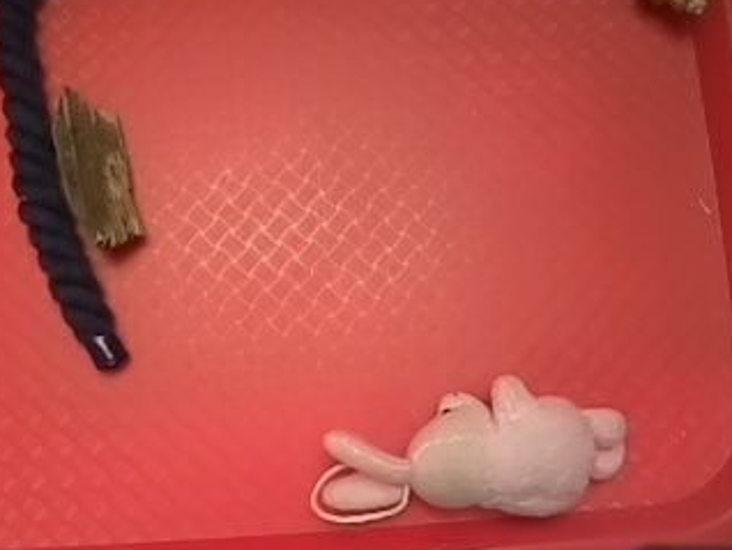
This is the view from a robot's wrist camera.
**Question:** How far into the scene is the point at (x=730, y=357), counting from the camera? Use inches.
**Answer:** Somewhere near 12.1 inches.

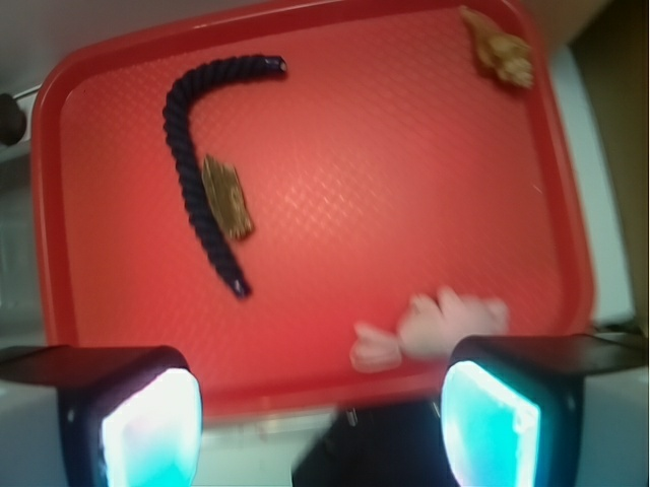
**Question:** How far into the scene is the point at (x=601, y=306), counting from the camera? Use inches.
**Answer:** Somewhere near 9.7 inches.

